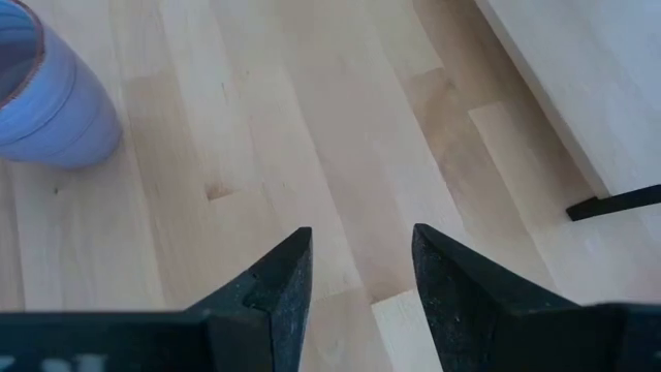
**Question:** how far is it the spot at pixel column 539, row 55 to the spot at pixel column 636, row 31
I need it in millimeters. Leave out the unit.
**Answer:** 87

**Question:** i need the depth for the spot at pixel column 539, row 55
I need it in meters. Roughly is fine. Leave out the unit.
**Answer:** 0.27

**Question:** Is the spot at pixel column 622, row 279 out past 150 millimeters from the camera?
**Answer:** Yes.

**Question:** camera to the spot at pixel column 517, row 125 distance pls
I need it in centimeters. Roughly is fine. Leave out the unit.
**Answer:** 30

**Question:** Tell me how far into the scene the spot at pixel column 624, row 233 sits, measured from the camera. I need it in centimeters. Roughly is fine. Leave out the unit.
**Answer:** 27

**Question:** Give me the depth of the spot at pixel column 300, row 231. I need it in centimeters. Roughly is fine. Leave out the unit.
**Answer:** 10

